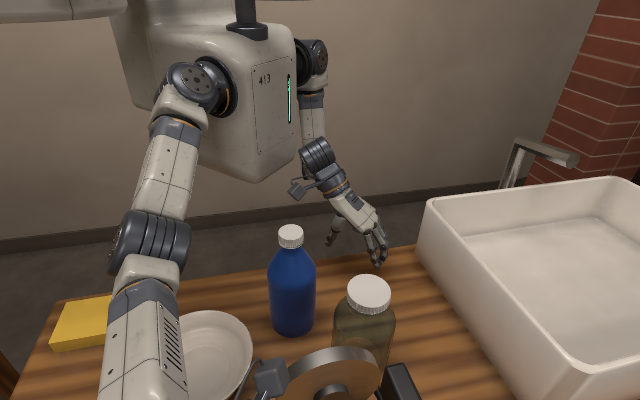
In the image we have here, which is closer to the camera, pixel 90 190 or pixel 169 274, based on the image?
pixel 169 274

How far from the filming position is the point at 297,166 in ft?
6.87

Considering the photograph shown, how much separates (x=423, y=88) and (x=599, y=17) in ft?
2.76

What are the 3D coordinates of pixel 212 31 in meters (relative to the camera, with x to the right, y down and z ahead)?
(-0.197, -0.309, 0.634)

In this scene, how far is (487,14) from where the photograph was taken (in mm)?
1874

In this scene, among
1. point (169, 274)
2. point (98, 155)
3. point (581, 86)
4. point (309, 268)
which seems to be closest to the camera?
point (169, 274)

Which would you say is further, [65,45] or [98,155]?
[98,155]

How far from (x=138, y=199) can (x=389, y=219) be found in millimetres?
2006

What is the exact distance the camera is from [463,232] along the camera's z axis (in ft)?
2.80

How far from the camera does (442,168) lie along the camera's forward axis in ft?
7.84

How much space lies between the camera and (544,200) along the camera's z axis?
0.86 m

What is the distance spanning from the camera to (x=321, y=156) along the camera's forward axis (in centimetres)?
66.4

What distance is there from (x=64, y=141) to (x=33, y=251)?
73.5 centimetres

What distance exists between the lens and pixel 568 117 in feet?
4.86

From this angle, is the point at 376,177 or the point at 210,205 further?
the point at 376,177

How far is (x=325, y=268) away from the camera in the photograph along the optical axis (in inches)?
31.10

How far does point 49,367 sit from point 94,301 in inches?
4.73

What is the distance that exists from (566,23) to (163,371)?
262.5cm

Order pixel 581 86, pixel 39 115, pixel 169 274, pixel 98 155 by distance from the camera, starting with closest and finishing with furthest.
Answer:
pixel 169 274
pixel 581 86
pixel 39 115
pixel 98 155

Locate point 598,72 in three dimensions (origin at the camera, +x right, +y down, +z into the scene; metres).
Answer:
(1.081, -0.495, 1.342)

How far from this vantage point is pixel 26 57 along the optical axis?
1476 mm

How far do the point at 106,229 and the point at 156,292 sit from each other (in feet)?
6.51

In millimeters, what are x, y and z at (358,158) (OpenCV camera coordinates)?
(242, -261, 2173)
